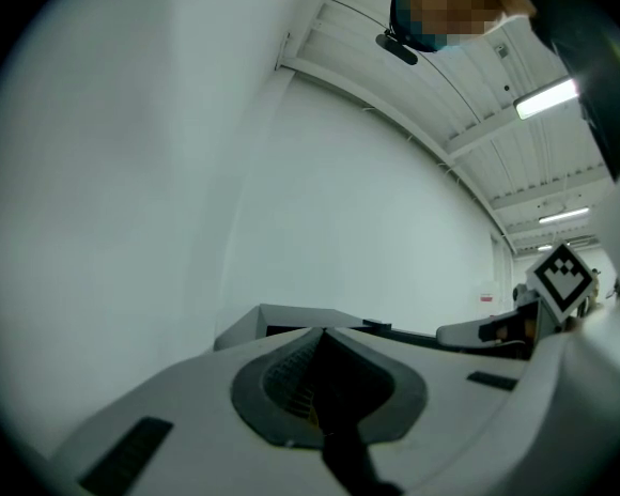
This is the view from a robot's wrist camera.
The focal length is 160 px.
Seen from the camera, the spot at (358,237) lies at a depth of 98.6 cm.
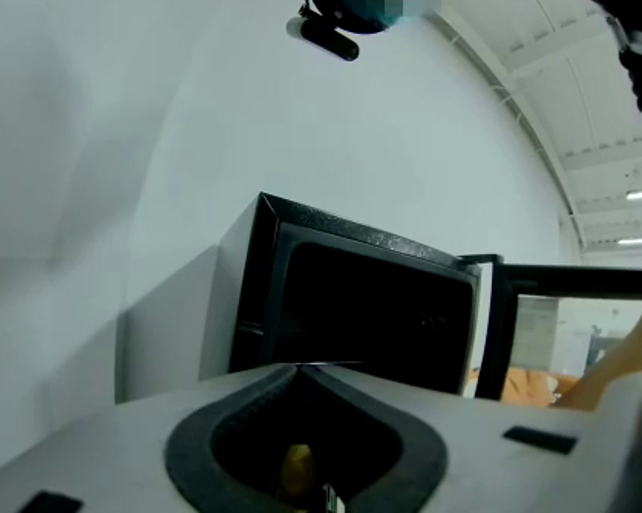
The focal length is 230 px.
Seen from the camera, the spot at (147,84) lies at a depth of 33.5 cm.
